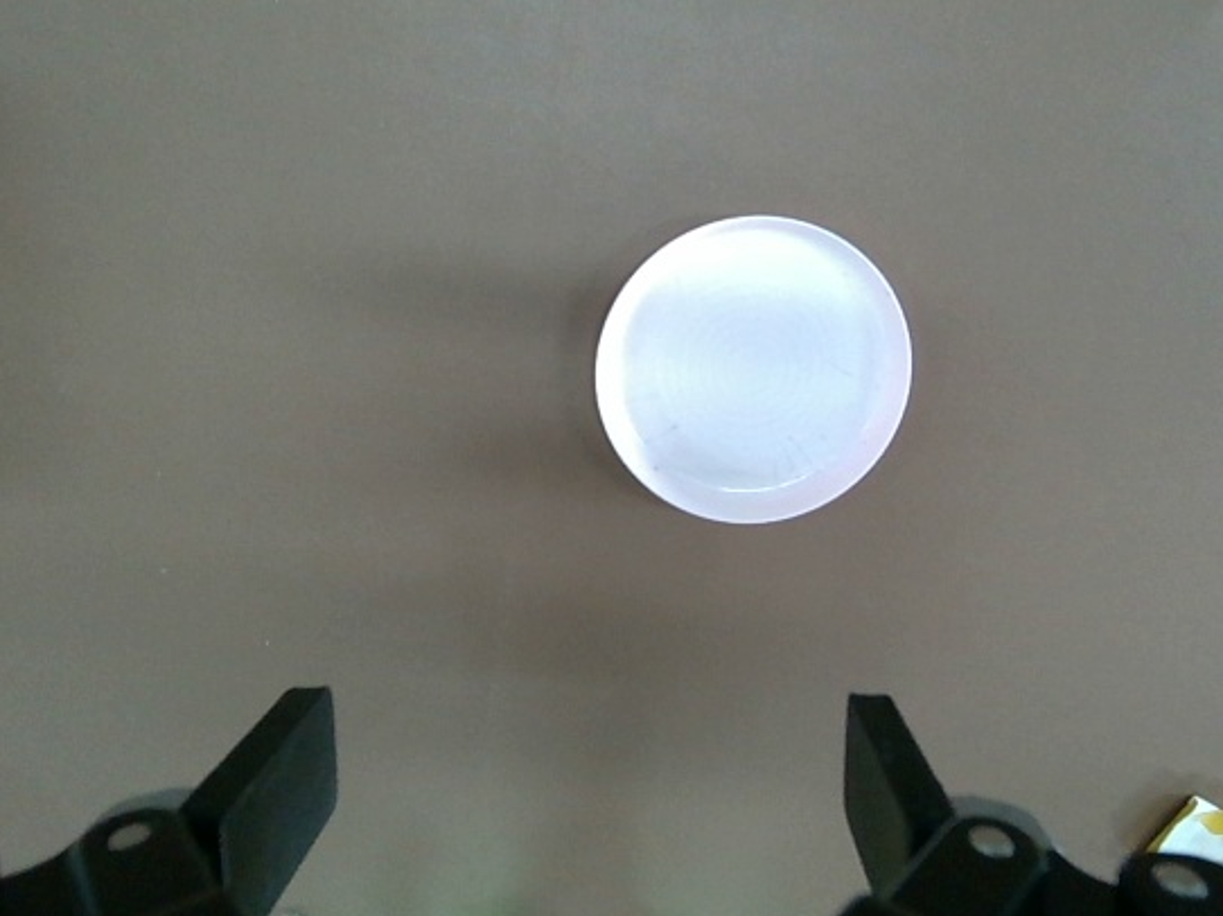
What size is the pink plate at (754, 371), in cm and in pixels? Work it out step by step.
Real size ≈ 18.6 cm
Opposite edges: (594, 371), (910, 371)
Size in pixels = 910 - 594 = 316 px
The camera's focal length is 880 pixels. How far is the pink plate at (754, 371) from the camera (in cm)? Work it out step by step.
Distance from the camera = focal length × real size / size in pixels = 880 × 18.6 / 316 = 51.8 cm
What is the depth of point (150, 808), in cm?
11.0
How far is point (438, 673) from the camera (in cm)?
57.6
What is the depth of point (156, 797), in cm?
59.1
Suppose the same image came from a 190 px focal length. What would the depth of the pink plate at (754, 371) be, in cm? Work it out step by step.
Distance from the camera = focal length × real size / size in pixels = 190 × 18.6 / 316 = 11.2 cm
